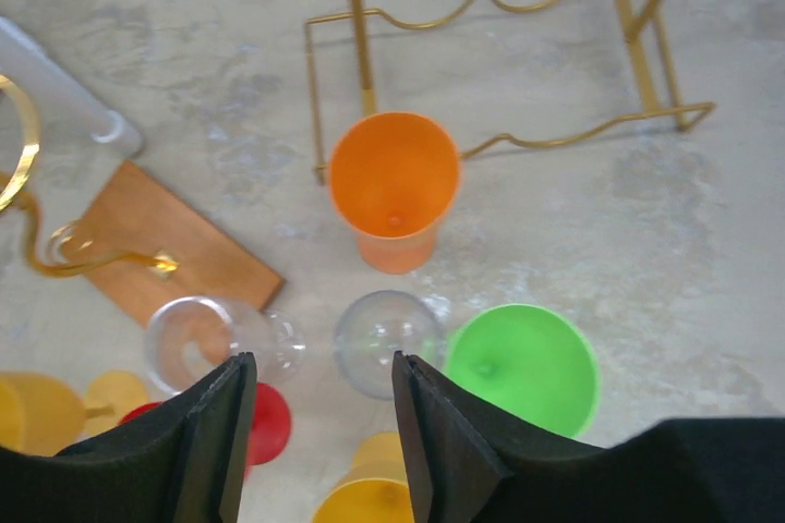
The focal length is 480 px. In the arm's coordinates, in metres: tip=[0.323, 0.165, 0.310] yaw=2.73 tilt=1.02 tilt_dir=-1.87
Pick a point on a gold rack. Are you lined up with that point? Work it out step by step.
Gold rack: pixel (651, 108)
Where the gripper would land if it went straight down: (385, 357)
Error right in the image ≈ 0.251 m
Error up in the image ≈ 0.226 m
Image right, in the arm's axes = (cos(yaw), sin(yaw)) = (cos(2.73), sin(2.73)) = (-0.916, 0.400)
Image up, in the arm's axes = (-sin(yaw), cos(yaw)) = (-0.400, -0.916)
Move = error right * image right + error up * image up = 0.251 * (-0.916, 0.400) + 0.226 * (-0.400, -0.916) = (-0.320, -0.107) m
Target = tip + move = (0.323, 0.165) + (-0.320, -0.107) = (0.003, 0.058) m
Distance to move = sqrt((-0.320)^2 + (-0.107)^2) = 0.337 m
Lined up (within 0.02 m)? 0.337 >= 0.02, so no
